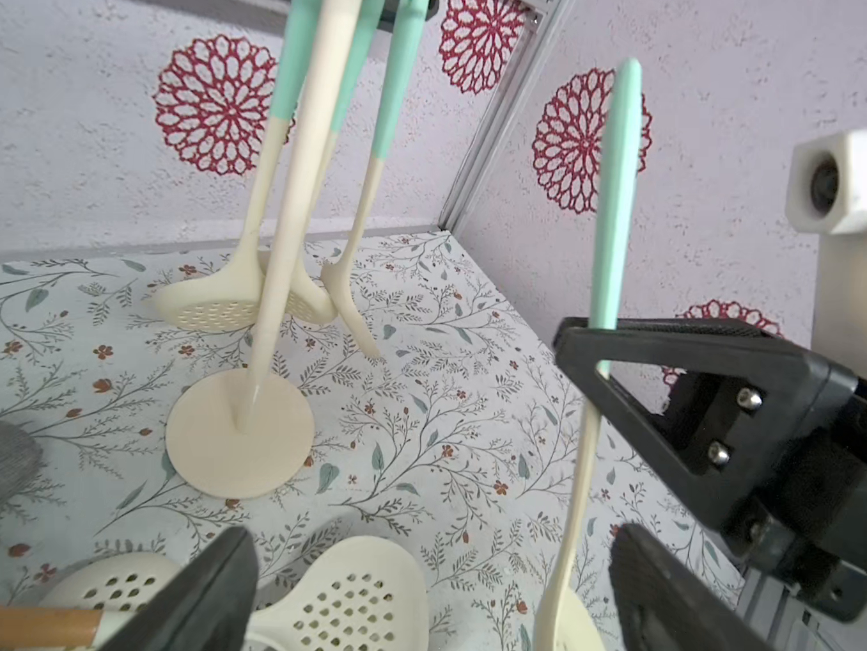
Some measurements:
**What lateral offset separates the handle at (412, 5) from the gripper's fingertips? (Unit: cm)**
left by 1.7cm

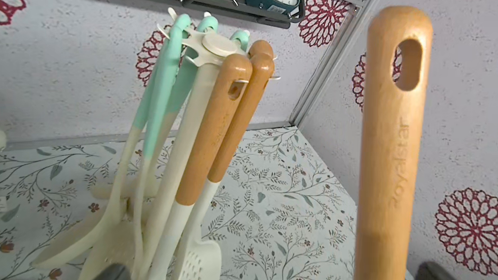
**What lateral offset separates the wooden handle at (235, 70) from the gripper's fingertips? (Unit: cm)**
left by 3.1cm

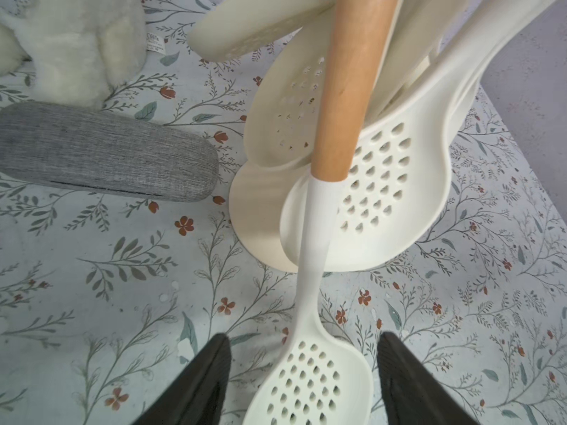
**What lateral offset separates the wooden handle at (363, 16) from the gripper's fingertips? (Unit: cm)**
right by 1.5cm

